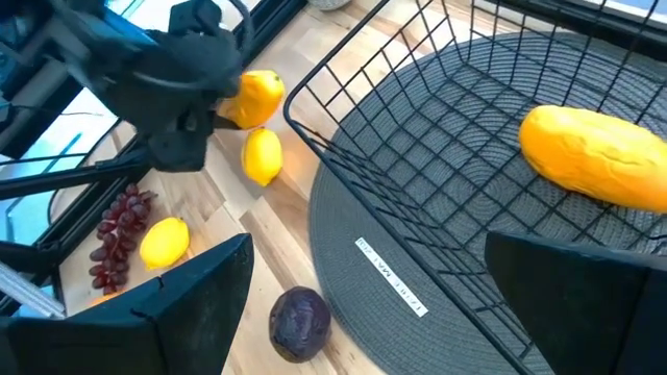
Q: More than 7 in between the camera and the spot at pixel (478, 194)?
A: yes
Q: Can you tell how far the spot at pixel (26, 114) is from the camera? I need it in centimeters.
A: 74.1 cm
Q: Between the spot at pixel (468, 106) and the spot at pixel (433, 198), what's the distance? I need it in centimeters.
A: 10.9 cm
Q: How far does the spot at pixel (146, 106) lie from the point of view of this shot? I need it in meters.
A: 0.274 m
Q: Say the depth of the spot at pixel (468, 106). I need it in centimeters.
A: 36.2 cm
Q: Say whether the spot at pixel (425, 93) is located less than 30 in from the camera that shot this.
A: yes
